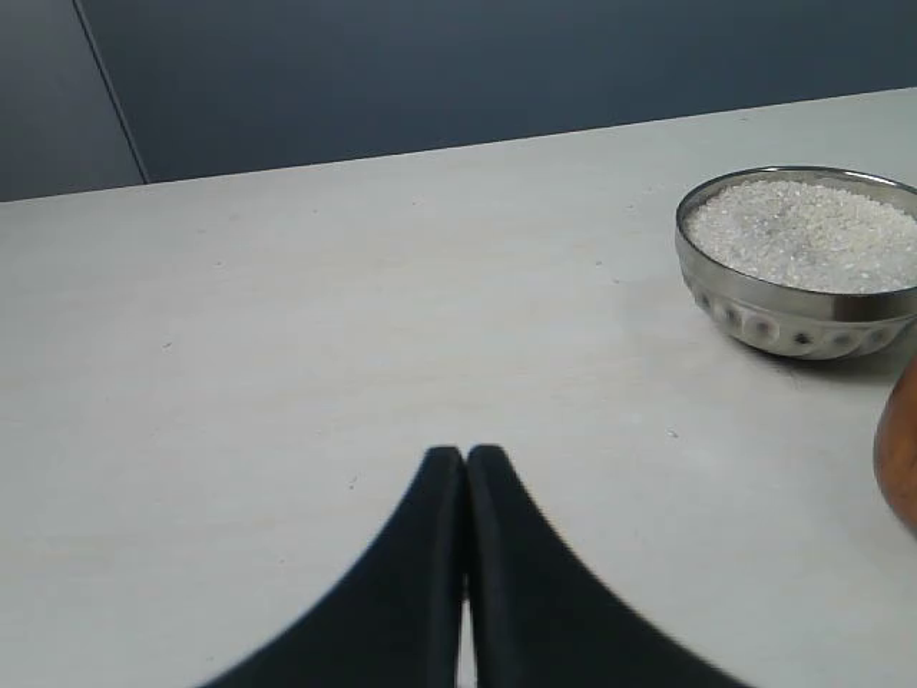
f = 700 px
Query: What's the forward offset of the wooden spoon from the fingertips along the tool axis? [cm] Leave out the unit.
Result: 13.7
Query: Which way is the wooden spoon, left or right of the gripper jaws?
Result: right
